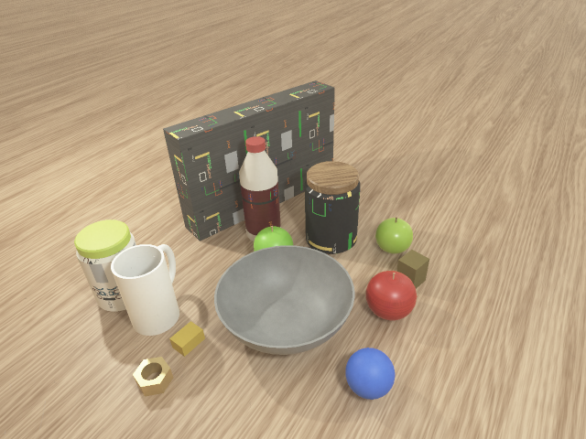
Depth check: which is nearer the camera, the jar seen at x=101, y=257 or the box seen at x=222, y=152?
jar
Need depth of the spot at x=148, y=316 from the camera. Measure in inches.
22.7
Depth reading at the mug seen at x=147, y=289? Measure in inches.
21.7
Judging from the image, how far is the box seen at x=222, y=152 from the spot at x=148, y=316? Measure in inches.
11.1
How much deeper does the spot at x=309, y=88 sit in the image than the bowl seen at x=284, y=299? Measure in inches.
6.4
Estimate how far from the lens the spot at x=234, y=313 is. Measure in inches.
23.5
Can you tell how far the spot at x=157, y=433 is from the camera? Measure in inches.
19.2
